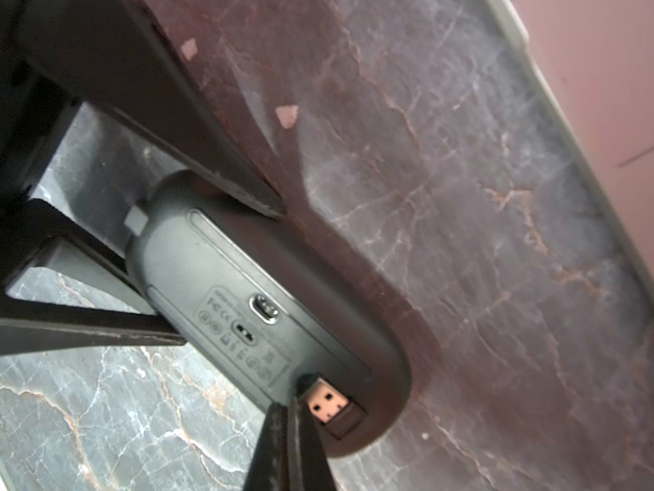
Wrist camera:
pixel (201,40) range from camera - 11.7 cm
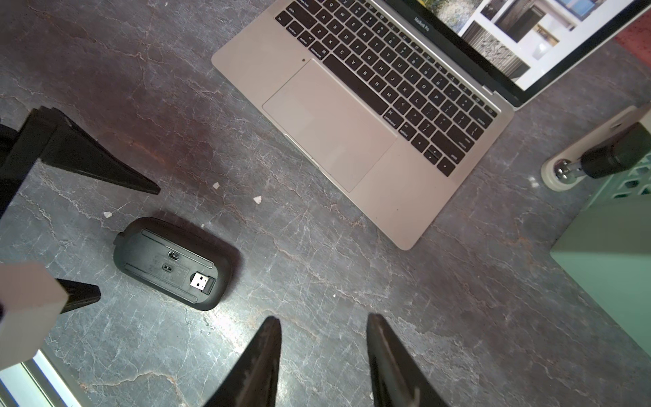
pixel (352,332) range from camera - 23.4 cm
